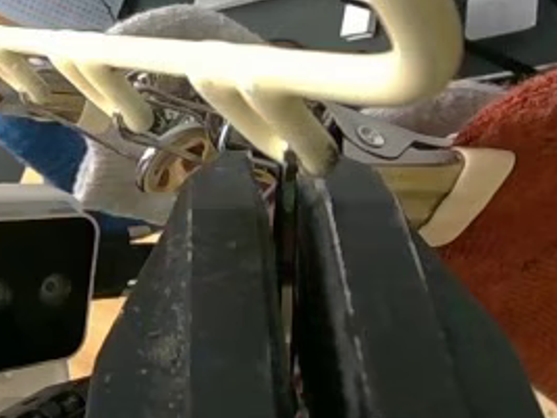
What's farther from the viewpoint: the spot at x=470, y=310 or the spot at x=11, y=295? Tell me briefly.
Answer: The spot at x=11, y=295, it's more distant.
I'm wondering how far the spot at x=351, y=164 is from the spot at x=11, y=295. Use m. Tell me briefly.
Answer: My estimate is 0.147 metres.
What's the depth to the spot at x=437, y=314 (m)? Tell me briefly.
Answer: 0.070 metres from the camera.
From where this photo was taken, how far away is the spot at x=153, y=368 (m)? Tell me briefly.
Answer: Somewhere near 0.066 metres.
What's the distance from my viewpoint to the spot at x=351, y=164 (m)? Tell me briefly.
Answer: Looks like 0.086 metres.
